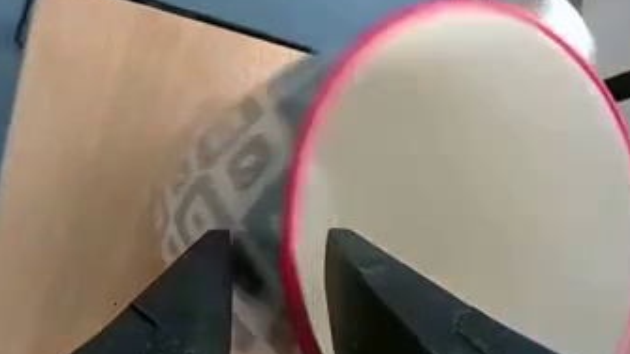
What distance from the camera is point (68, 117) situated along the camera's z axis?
17.1 centimetres

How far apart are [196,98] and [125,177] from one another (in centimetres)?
3.5

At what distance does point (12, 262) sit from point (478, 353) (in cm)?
13.9

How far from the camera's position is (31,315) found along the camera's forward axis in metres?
0.164

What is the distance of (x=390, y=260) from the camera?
0.304ft

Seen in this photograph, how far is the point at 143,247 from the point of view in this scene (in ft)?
0.595

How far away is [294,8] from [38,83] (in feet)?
0.431

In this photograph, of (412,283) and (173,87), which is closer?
(412,283)

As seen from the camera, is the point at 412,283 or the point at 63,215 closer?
the point at 412,283

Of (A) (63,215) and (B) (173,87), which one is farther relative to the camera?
(B) (173,87)

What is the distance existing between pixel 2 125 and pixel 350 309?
6.49 inches

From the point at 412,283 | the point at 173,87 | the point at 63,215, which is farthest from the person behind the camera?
the point at 173,87

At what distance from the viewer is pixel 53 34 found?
0.171m

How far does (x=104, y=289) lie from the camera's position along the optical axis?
175 millimetres

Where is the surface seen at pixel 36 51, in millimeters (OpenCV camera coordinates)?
(-81, -36, 168)

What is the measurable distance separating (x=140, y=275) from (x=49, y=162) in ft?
0.141

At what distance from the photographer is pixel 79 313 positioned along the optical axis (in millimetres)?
171

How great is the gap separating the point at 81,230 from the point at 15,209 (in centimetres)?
1.9

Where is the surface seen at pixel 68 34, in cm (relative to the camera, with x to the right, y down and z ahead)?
(-7.3, -4.2, 17.3)

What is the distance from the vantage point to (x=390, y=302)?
0.078m

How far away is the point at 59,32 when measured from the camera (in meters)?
0.171

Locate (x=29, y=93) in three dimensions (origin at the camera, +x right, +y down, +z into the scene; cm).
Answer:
(-8.2, -2.4, 16.6)

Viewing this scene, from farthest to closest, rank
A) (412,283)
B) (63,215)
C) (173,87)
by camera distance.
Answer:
(173,87) → (63,215) → (412,283)
